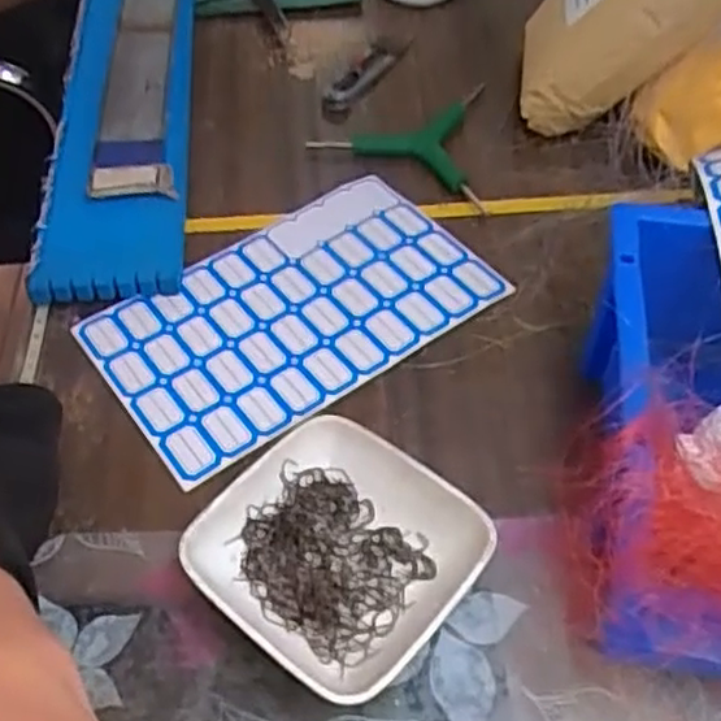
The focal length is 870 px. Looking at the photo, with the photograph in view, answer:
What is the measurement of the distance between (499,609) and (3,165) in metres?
0.65

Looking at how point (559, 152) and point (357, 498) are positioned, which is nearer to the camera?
point (357, 498)

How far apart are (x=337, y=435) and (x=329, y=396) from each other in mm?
41

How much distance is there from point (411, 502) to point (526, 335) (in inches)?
4.79

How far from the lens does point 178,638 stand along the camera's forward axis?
13.33 inches

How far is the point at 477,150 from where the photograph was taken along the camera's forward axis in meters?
0.54

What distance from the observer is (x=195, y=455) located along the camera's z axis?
39.4 centimetres

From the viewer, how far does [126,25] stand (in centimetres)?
55.9

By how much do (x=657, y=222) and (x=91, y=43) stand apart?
1.320 feet

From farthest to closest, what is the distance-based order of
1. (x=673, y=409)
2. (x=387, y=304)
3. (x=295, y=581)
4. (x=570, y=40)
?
(x=570, y=40) → (x=387, y=304) → (x=295, y=581) → (x=673, y=409)

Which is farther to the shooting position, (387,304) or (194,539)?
(387,304)

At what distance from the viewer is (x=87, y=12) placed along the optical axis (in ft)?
1.99

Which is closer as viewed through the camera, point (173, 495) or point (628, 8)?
point (173, 495)

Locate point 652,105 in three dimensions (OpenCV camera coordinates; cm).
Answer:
(16.4, -14.4, 50.0)

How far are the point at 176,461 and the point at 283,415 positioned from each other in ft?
0.18

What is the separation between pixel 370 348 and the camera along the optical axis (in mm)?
435

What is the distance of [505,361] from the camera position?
1.431 ft

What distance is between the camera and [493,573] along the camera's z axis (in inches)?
14.14

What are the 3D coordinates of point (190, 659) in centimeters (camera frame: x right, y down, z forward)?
(-6.6, 11.4, 33.4)

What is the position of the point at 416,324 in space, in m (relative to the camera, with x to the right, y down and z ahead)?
(0.028, -0.019, 0.443)

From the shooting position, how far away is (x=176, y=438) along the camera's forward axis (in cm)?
39.9

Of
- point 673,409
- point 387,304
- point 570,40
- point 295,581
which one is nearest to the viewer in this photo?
point 673,409
